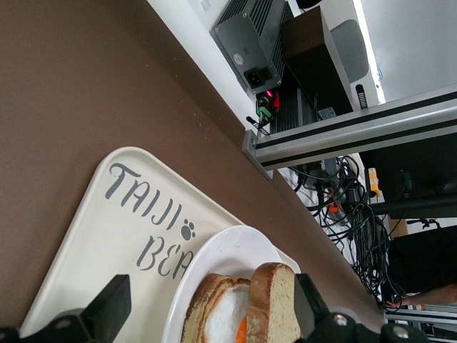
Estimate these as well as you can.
The plate @ column 240, row 248 is located six inches from the end effector's fingertips.
The egg slice @ column 229, row 311 is located four inches from the end effector's fingertips.
